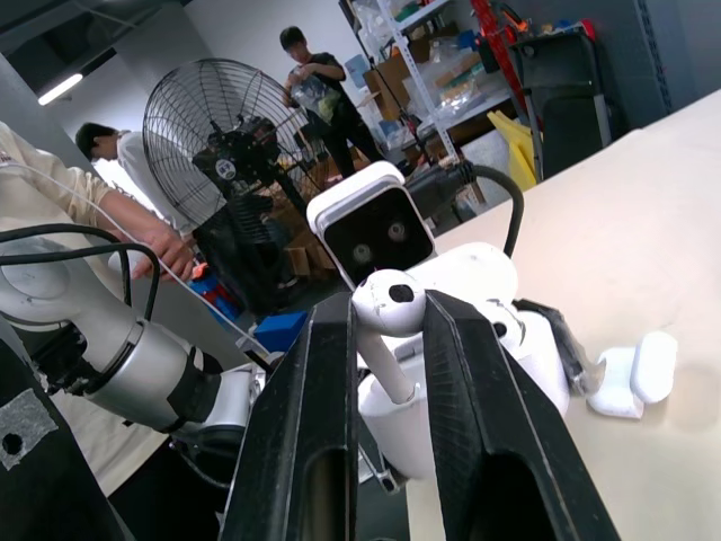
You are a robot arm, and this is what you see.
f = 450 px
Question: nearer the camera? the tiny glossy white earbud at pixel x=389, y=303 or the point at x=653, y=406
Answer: The tiny glossy white earbud at pixel x=389, y=303.

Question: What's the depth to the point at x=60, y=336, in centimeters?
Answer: 25.5 centimeters.

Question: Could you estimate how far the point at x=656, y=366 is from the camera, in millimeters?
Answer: 272 millimeters.

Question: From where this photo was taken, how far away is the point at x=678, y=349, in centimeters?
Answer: 29.9 centimeters.

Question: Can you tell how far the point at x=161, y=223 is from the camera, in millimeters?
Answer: 874 millimeters.

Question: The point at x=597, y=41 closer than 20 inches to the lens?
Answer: Nope.

